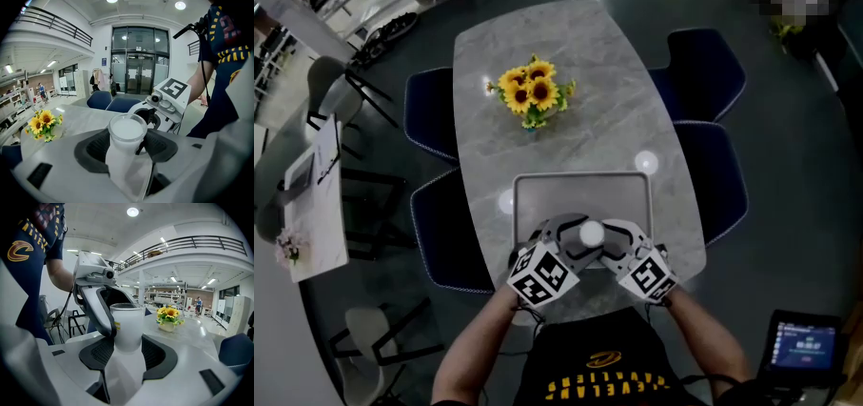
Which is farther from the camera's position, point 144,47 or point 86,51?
point 144,47

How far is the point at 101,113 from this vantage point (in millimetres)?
473

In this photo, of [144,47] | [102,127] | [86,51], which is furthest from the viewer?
[144,47]

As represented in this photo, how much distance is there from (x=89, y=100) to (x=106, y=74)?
2730 mm

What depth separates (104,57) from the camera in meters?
2.903

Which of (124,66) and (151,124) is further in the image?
(124,66)

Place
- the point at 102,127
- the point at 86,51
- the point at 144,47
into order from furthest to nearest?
the point at 144,47 > the point at 86,51 > the point at 102,127

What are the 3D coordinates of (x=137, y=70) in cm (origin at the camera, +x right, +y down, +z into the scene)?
(59.1, -174.0, 331.1)

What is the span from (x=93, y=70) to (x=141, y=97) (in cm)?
310.9

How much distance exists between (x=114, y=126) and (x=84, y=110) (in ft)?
1.869

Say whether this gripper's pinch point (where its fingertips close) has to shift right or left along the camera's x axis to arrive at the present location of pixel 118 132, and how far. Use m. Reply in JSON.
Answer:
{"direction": "left", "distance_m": 0.019}

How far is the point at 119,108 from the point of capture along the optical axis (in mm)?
560

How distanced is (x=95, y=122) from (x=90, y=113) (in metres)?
0.135

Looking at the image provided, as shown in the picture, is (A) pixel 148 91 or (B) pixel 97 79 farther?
(A) pixel 148 91

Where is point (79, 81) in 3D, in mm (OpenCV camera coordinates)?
(-2898, -1149, 3043)

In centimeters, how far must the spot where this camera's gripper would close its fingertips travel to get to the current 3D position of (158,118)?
6.5

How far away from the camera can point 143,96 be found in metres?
3.363

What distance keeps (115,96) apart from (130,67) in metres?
1.865

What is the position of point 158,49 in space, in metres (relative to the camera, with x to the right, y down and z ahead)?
(1.863, -3.035, 2.725)

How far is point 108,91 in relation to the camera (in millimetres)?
3231

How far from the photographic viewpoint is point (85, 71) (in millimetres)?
3036

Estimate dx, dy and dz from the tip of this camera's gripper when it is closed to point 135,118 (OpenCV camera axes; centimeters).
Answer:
(0.5, -2.4, -1.8)

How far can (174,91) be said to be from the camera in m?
0.118

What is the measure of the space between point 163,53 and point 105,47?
3.432m

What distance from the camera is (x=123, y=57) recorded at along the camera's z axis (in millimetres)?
3107

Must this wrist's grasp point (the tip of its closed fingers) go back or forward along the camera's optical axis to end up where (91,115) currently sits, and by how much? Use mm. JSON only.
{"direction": "forward", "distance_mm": 322}

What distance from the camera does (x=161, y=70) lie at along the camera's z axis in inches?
123.06
